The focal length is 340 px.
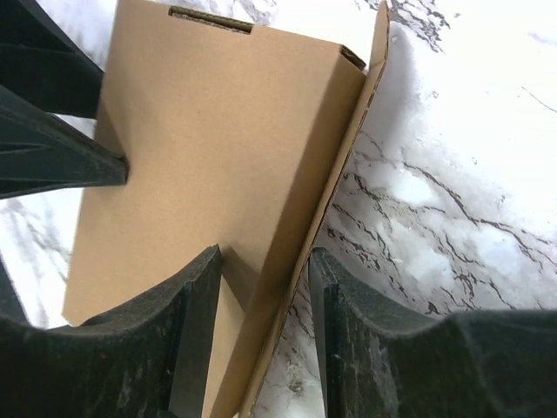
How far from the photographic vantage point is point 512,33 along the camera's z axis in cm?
12.4

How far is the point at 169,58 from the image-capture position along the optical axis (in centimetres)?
15.9

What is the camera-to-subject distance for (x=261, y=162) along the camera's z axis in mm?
139

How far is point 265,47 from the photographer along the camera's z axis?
0.134 m

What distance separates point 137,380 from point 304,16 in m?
0.162

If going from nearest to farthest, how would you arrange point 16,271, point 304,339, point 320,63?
1. point 320,63
2. point 304,339
3. point 16,271

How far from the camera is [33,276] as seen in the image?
301mm

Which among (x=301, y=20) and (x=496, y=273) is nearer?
(x=496, y=273)

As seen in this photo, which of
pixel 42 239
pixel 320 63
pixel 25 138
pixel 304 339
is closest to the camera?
pixel 320 63

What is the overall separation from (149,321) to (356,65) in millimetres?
116

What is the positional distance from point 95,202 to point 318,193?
0.426ft

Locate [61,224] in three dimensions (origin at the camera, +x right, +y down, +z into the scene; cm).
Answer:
(-17.6, 1.1, 27.3)

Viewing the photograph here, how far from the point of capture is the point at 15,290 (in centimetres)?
31.9

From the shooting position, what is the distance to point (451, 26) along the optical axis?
0.133 meters

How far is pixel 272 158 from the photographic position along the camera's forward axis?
5.37 inches

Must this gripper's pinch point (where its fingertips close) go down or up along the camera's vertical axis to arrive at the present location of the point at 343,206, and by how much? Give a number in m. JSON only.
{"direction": "up", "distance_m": 0.020}

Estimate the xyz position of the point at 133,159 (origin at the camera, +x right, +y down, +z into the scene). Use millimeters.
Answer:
(-76, -26, 176)

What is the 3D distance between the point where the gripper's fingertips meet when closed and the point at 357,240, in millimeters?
44

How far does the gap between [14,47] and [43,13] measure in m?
0.023

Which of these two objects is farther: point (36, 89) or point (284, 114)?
point (36, 89)

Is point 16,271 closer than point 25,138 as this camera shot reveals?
No

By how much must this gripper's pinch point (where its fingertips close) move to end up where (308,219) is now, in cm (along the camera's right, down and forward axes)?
(2.0, -1.4, 0.6)

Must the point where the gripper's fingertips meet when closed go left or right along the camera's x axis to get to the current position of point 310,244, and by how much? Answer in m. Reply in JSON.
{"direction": "right", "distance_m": 0.020}

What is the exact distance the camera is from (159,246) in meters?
0.171

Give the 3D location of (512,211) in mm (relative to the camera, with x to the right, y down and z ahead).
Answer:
(88, 0, 129)

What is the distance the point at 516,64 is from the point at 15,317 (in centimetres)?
42.3

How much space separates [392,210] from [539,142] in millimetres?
58
